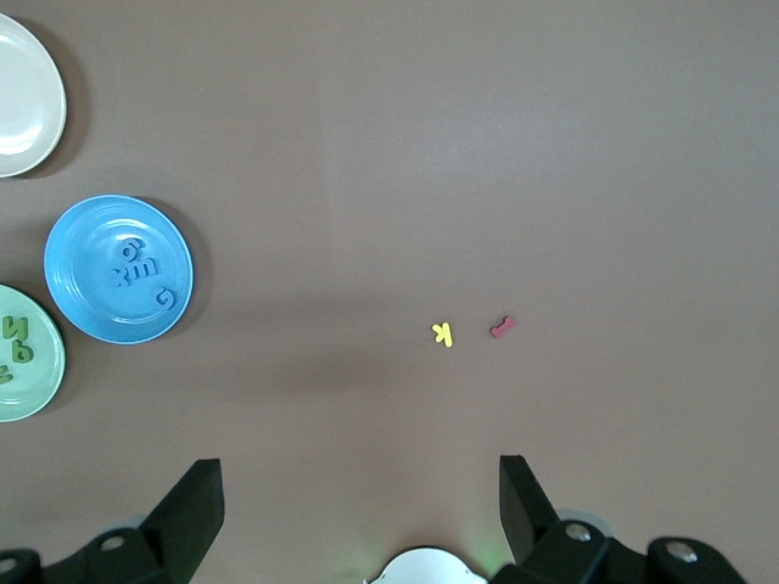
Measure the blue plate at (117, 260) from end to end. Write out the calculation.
True span ≈ 19.7 cm
Edges: (63, 214), (173, 324)
Apparent span = √((173 − 63)² + (324 − 214)²) = 156 px
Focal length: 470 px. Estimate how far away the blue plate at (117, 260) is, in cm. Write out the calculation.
Distance = focal length × true span ÷ apparent span = 470 × 19.7 ÷ 156 = 59.4 cm
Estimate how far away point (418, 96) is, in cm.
59.4
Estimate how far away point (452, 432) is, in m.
0.673
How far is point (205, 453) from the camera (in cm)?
68.8
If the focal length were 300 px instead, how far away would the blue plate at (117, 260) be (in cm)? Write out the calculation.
Distance = focal length × true span ÷ apparent span = 300 × 19.7 ÷ 156 = 37.9 cm
